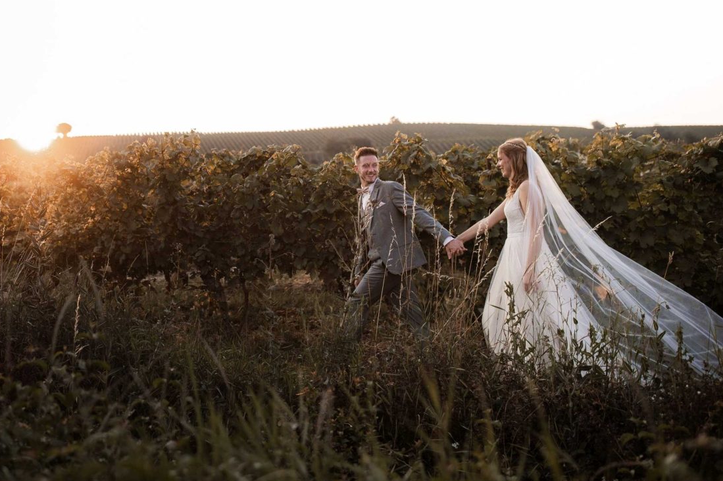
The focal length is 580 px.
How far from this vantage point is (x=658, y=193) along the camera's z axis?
6102 mm

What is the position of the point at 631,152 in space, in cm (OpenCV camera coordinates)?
(284, -92, 618)

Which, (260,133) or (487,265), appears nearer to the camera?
(487,265)

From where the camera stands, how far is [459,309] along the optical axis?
3953 millimetres

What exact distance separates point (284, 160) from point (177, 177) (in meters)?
1.07

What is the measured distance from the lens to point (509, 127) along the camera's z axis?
4941 cm

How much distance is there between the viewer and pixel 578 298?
4.51 metres

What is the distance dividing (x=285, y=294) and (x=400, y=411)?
12.6 ft

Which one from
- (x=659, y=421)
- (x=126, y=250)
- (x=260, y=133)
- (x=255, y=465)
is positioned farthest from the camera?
(x=260, y=133)

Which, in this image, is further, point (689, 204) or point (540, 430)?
point (689, 204)

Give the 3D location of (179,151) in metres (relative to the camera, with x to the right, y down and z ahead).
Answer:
(-1.82, -0.89, 5.82)

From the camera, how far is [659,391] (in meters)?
3.15

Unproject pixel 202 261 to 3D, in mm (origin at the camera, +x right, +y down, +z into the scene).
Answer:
(-1578, 206, 5788)

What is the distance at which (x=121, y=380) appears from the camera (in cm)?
327

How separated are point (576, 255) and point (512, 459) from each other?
7.42ft

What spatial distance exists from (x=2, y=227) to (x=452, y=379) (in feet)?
15.5

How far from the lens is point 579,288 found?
462 cm

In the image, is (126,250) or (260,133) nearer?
(126,250)

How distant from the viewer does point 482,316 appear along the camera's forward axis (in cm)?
426

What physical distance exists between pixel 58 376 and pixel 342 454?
1.73 m

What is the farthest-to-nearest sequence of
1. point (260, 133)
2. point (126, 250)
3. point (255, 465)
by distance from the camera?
point (260, 133) > point (126, 250) > point (255, 465)

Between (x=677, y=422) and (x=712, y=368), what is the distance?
0.81 metres

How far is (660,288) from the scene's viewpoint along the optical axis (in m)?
4.65
